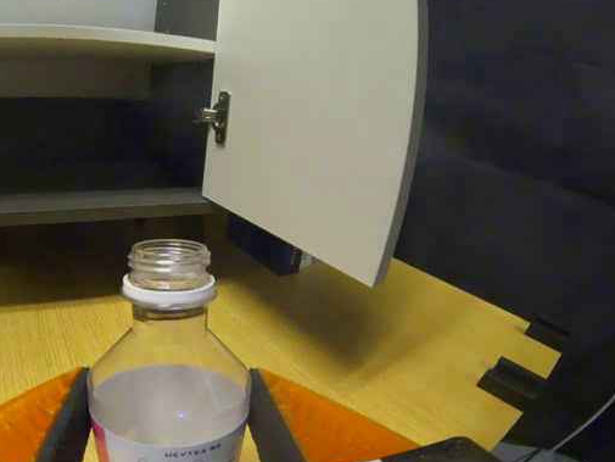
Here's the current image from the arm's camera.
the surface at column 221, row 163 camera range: 36 centimeters.
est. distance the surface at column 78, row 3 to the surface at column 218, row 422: 64 centimeters.
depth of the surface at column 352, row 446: 10 centimeters.
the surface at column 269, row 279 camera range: 50 centimeters.
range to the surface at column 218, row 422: 11 centimeters.
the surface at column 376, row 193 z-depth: 25 centimeters.
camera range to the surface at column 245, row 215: 35 centimeters.
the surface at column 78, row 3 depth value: 42 centimeters.
